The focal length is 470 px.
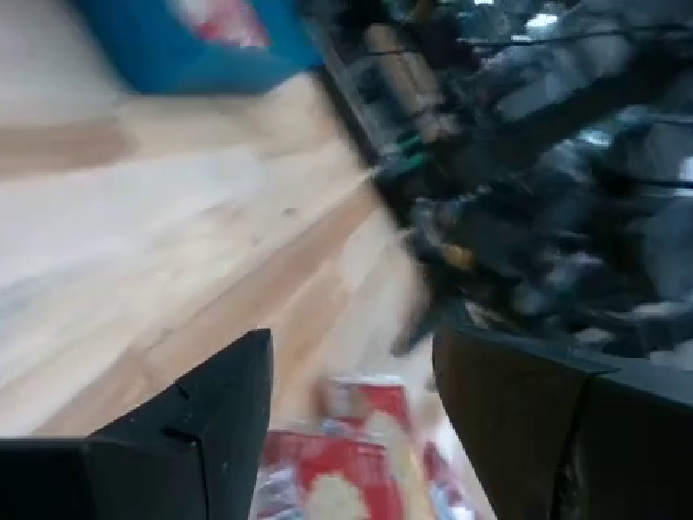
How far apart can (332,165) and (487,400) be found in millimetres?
517

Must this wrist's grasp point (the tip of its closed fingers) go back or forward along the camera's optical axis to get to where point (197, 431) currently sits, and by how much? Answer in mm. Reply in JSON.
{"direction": "back", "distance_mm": 51}

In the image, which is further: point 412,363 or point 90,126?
point 412,363

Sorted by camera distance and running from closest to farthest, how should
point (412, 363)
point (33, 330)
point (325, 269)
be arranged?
point (33, 330) → point (325, 269) → point (412, 363)

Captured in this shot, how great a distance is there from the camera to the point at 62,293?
0.630ft

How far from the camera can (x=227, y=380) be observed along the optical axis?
74 millimetres

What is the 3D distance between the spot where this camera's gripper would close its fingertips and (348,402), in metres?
0.25

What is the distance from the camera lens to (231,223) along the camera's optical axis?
13.10 inches

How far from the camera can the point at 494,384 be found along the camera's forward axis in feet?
0.26

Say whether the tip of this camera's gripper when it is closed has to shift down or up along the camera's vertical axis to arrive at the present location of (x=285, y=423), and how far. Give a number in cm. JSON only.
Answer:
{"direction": "down", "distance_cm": 8.2}

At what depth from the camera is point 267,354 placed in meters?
0.10

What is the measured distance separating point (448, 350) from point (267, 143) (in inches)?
15.04

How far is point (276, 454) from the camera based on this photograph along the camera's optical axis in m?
0.24

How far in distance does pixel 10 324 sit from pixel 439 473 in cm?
38.4

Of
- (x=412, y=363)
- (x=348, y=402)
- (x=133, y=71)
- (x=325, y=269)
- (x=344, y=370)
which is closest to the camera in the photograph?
(x=133, y=71)

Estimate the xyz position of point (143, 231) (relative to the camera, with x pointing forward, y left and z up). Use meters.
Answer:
(0.252, 0.113, 0.016)

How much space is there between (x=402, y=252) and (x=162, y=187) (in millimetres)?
454

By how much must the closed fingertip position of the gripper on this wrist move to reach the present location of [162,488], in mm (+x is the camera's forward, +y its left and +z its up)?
(-64, 19, -4)

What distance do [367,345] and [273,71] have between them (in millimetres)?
264

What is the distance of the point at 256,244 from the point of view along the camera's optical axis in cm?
35.0

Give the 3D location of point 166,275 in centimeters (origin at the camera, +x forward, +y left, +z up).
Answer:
(25.3, 10.0, -0.8)

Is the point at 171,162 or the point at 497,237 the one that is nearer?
the point at 171,162

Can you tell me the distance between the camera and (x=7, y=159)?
19.5 centimetres

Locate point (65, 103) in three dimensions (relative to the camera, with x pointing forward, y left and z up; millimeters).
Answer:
(241, 152, 85)

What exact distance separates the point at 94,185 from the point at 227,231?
0.341 feet

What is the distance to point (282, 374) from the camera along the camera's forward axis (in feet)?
1.01

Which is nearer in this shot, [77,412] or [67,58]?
[77,412]
